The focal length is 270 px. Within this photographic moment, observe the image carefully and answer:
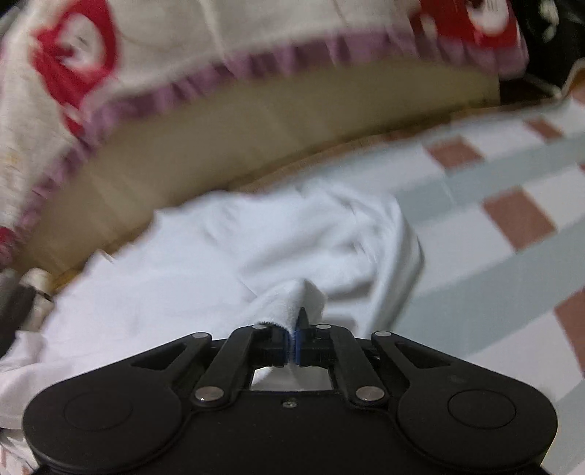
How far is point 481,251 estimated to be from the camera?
0.20m

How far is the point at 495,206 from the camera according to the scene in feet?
0.71

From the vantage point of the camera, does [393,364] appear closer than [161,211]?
Yes

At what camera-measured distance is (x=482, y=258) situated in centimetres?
19.3

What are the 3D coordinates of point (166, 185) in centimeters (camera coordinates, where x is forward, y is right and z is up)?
(43.1, -21.5, 11.9)

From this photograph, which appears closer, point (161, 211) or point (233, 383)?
point (233, 383)

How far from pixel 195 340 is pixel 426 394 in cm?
7.2

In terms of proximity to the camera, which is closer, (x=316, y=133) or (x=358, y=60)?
(x=358, y=60)

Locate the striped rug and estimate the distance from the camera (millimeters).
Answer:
[511, 237], 189 millimeters

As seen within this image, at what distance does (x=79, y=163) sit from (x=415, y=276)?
21.14 inches

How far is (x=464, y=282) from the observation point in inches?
7.40

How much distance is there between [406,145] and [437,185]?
0.11 metres

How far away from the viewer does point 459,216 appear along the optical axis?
230mm

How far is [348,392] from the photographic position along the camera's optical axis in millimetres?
56

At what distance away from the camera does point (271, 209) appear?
343 millimetres

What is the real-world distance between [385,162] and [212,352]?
33.2 centimetres

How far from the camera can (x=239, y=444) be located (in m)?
0.04

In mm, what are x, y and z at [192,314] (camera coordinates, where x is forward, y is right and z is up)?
(266, -101, -64)
